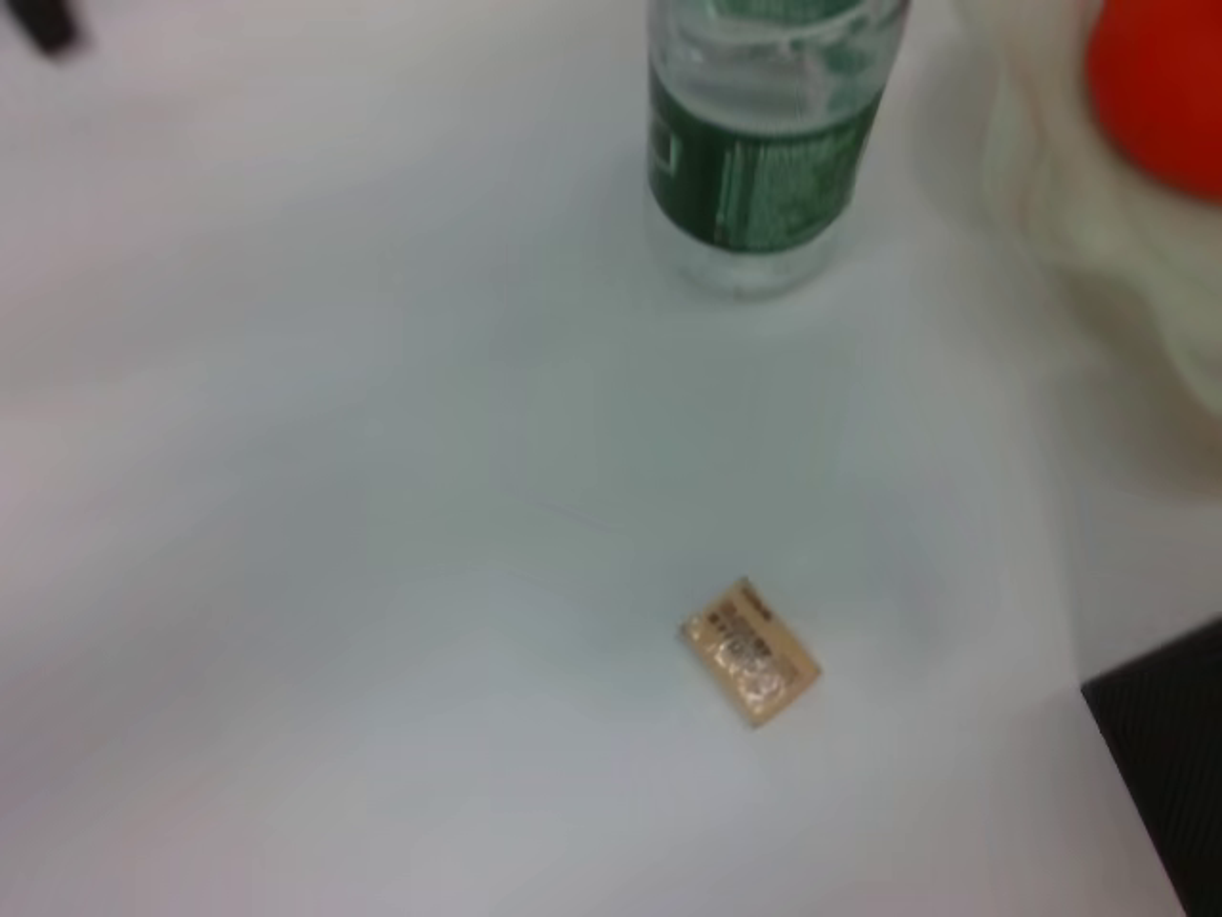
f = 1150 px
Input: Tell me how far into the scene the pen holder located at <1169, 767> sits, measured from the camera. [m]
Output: 0.268 metres.
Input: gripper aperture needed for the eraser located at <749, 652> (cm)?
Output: 3.1 centimetres.
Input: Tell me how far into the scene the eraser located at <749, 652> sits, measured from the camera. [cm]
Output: 29.3 centimetres.
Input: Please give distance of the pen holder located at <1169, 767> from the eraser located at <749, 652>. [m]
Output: 0.099 metres.
